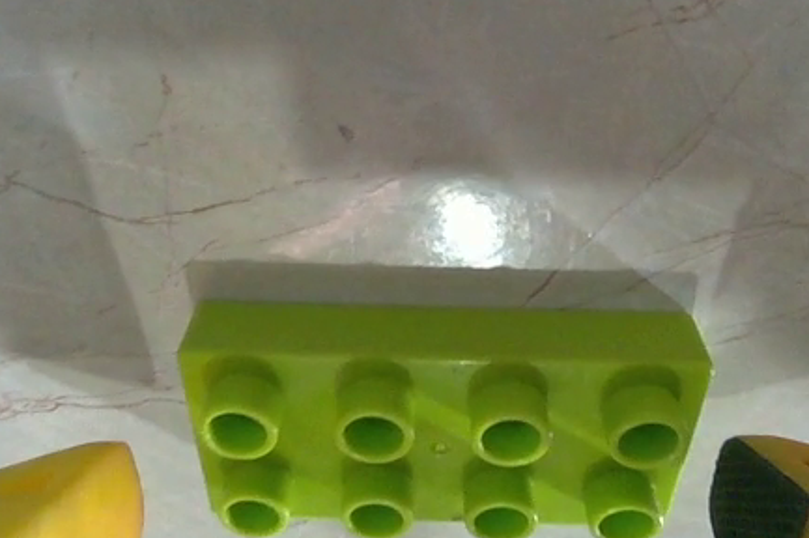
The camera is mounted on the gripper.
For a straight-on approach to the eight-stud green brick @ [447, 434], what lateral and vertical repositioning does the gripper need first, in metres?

right 0.003, up 0.005

